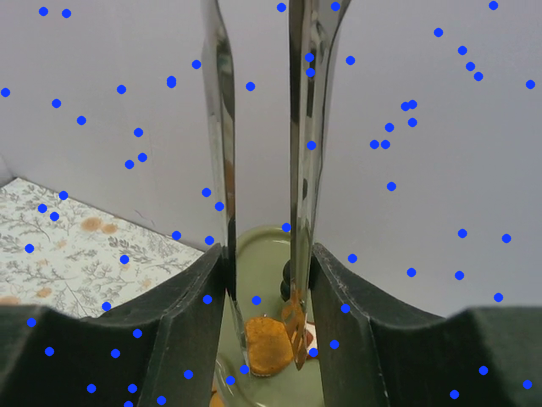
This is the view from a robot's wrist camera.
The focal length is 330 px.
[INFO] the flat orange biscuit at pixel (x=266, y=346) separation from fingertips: 0.17 m
